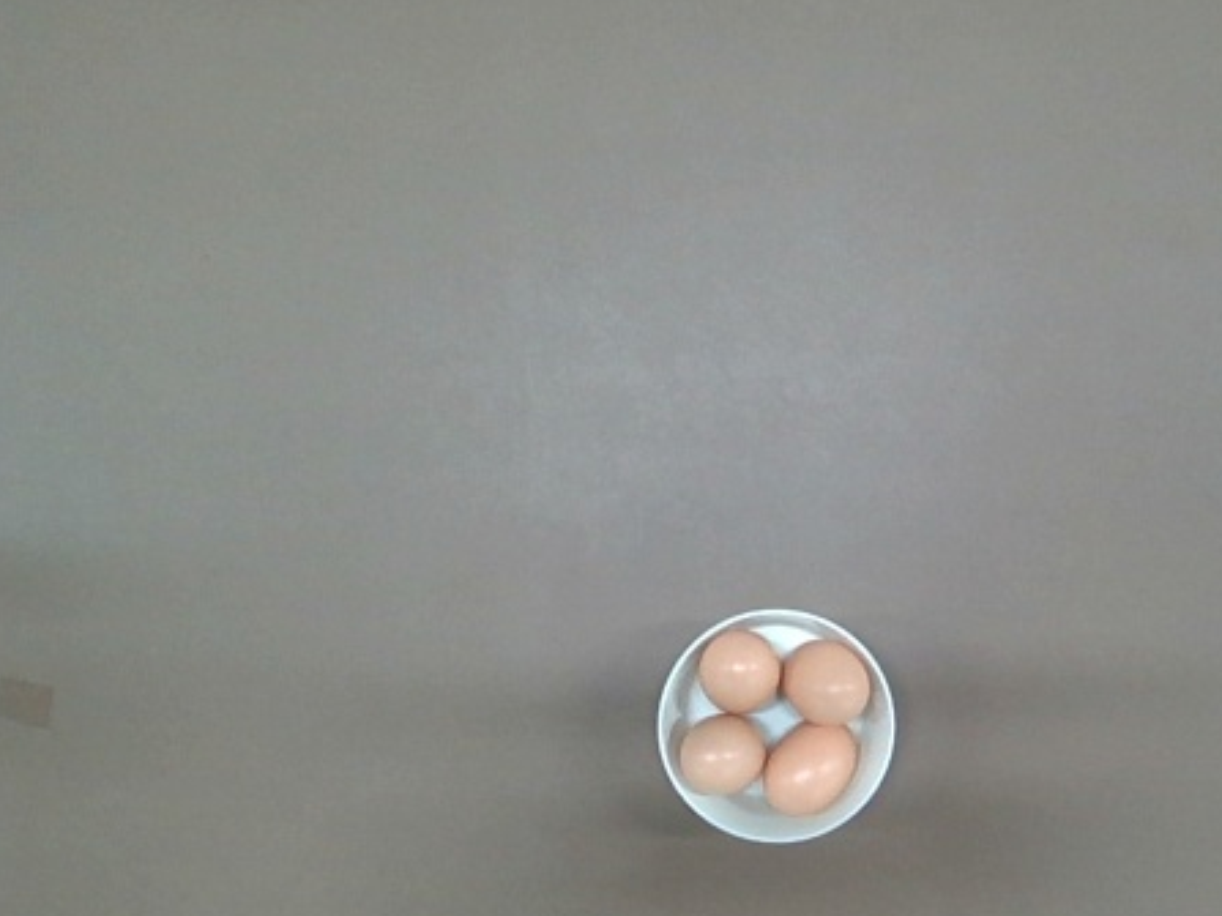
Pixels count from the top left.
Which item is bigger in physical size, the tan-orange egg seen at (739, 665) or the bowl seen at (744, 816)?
the bowl
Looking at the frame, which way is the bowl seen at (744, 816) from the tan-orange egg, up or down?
down
